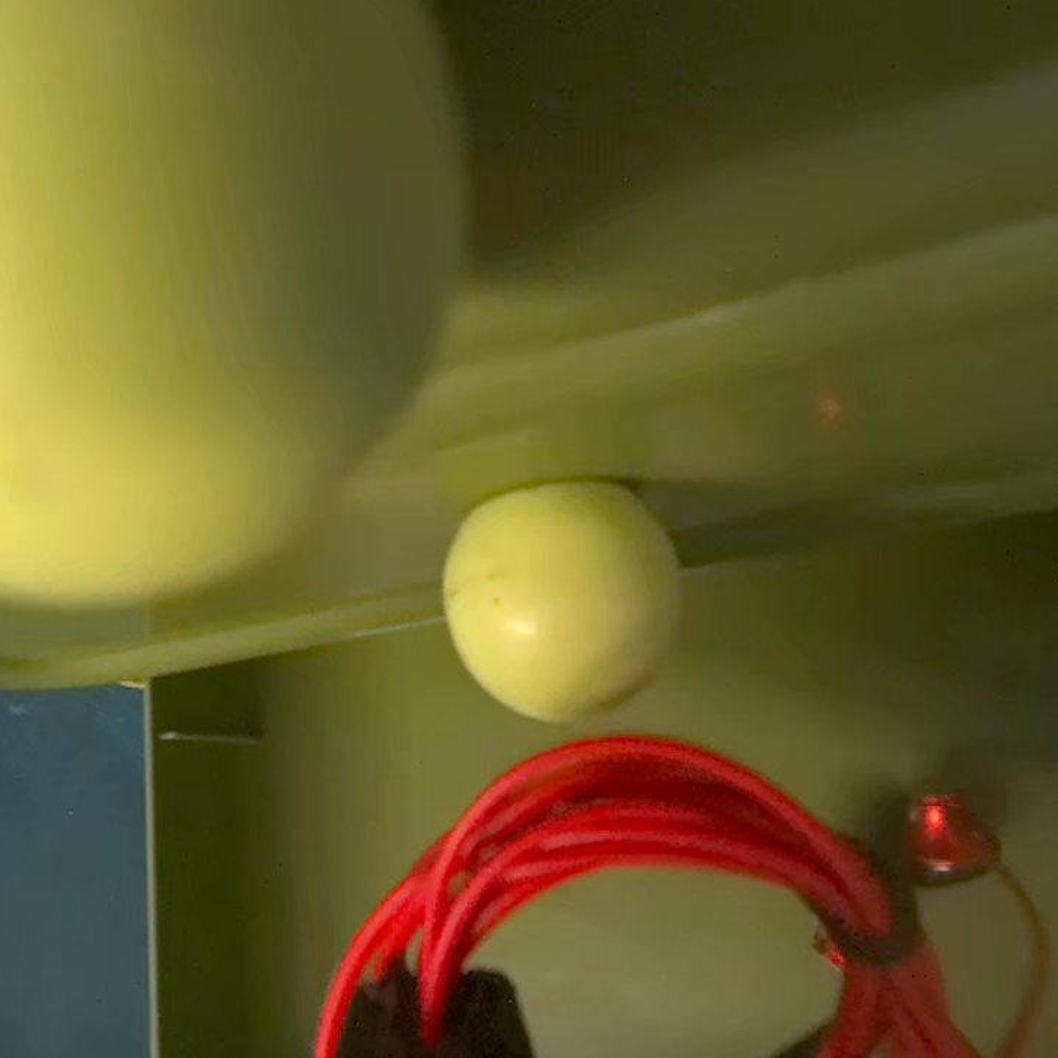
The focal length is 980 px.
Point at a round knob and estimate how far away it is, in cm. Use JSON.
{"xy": [558, 595], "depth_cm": 8.9}
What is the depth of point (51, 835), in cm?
25.4
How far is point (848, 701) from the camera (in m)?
0.18
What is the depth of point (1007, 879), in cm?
16.3
